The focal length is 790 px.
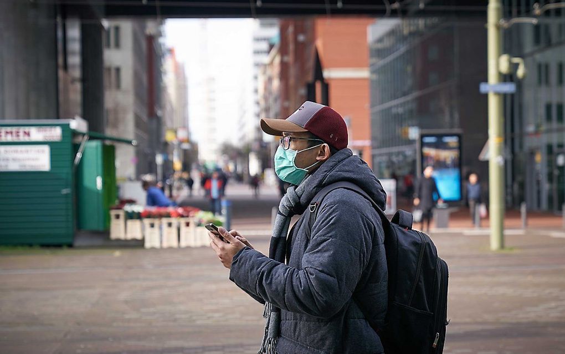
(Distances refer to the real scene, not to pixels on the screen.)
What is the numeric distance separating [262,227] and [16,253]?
9588 millimetres

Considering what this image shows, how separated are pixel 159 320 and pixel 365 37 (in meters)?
63.3

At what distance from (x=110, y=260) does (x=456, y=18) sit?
24954mm

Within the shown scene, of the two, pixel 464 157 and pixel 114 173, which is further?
pixel 464 157

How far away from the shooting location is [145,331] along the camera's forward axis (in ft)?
28.0

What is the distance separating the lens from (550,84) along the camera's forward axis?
3506cm

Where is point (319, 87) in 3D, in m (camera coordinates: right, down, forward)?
(0.75, -1.81, 16.20)

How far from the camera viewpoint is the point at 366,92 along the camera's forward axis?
70.5m

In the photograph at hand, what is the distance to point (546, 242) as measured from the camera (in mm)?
19125

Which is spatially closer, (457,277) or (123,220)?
(457,277)

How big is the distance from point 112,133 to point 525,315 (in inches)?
2279

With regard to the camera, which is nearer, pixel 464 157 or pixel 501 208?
pixel 501 208

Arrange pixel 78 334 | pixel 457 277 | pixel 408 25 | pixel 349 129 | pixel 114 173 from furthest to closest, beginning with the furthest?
1. pixel 408 25
2. pixel 349 129
3. pixel 114 173
4. pixel 457 277
5. pixel 78 334

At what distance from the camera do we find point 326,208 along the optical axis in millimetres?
2965

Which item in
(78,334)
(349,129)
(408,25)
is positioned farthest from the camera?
(408,25)

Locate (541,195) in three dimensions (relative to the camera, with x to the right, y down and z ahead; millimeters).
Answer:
(11344, 813, 34812)

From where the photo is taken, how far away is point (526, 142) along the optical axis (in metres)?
36.4

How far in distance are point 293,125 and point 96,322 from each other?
21.5 ft

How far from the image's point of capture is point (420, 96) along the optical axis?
45812mm

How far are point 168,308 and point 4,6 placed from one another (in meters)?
15.2

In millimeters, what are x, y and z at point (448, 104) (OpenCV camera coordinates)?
(8526, -3744, 40844)

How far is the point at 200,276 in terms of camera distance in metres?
13.1

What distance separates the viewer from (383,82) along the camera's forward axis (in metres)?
56.8
